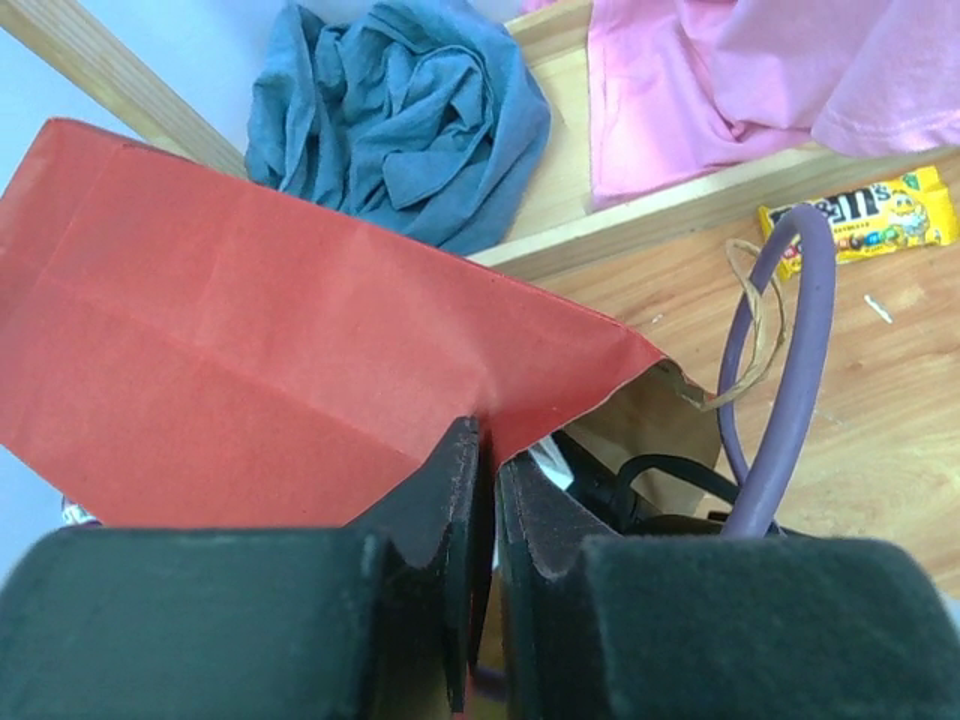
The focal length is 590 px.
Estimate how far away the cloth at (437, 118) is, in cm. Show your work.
True span ≈ 22.8 cm
Opposite edges: (267, 58), (539, 155)
Span in pixels = √((539 − 267)² + (155 − 58)²) = 289 px
Depth = focal length × true span / span in pixels = 590 × 22.8 / 289 = 46.5 cm
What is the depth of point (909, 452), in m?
0.393
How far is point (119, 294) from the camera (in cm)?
19.3
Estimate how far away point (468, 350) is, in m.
0.155
